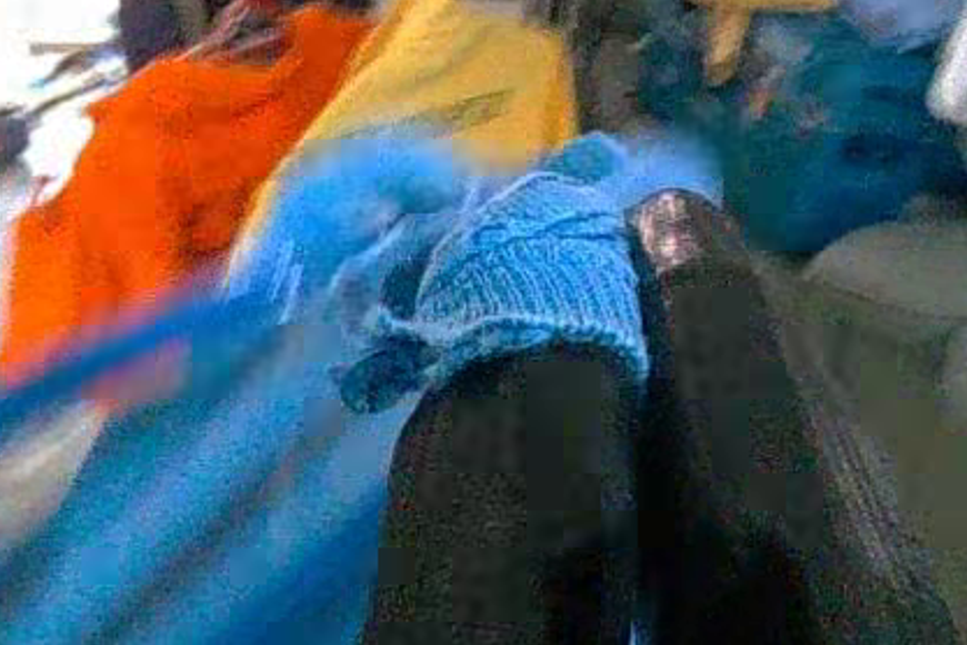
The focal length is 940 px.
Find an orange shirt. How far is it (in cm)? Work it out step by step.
Location: (184, 145)
Endpoints: (94, 137), (236, 233)
Span in pixels = √((236 − 94)² + (233 − 137)²) = 171 px
Real span ≈ 12.1 cm
Distance from the camera = focal length × real span ÷ span in pixels = 940 × 12.1 ÷ 171 = 66.5 cm
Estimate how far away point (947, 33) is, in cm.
95.7
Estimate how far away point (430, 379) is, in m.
0.068
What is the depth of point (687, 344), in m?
0.066
